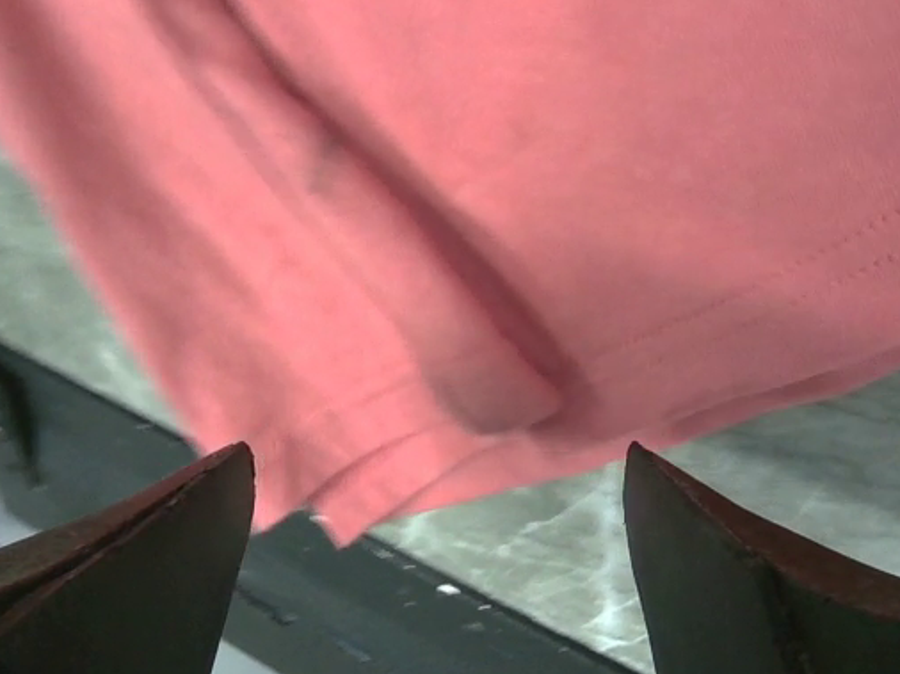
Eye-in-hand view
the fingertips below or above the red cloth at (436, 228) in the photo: below
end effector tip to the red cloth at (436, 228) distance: 5.3 cm
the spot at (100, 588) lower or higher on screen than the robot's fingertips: lower
